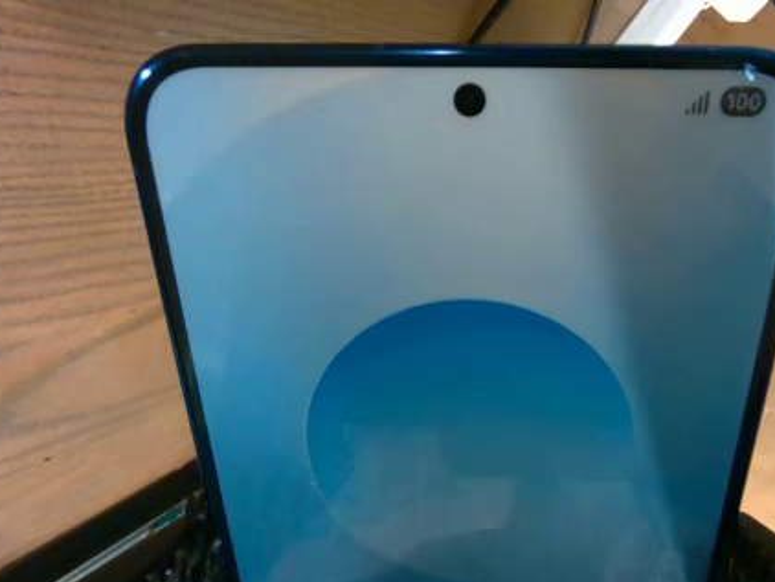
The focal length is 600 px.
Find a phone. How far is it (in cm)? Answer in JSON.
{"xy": [478, 230], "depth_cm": 6.9}
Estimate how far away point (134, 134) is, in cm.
6.5
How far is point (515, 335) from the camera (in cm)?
7.4
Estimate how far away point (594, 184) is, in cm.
6.7
